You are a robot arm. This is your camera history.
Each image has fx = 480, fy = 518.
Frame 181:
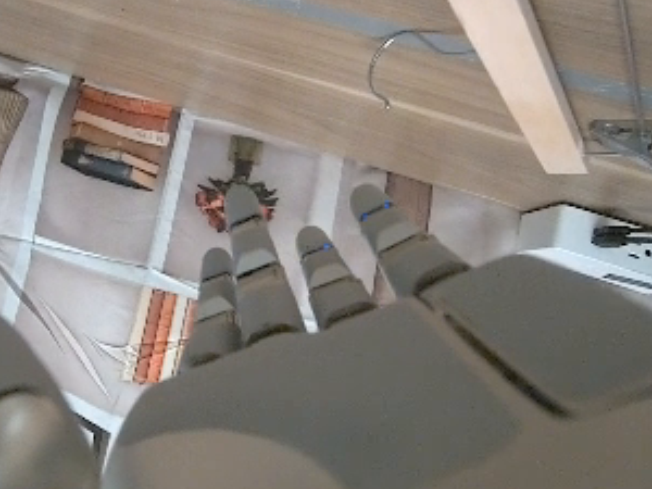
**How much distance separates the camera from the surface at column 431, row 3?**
301 mm

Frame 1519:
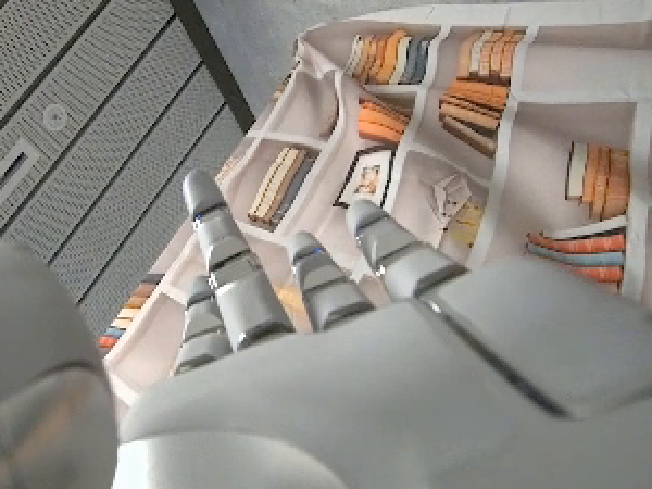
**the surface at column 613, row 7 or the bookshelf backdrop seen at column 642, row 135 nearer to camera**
the bookshelf backdrop seen at column 642, row 135

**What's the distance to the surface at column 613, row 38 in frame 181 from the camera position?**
300 mm

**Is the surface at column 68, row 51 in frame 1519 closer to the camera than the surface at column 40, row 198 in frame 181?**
no

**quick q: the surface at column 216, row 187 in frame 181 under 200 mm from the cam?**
no

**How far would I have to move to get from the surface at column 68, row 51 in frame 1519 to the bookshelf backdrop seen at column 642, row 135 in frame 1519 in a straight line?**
1260 mm

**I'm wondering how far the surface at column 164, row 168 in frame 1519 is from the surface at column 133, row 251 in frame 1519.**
294 mm

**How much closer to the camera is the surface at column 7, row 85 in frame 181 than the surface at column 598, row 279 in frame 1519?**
168 mm

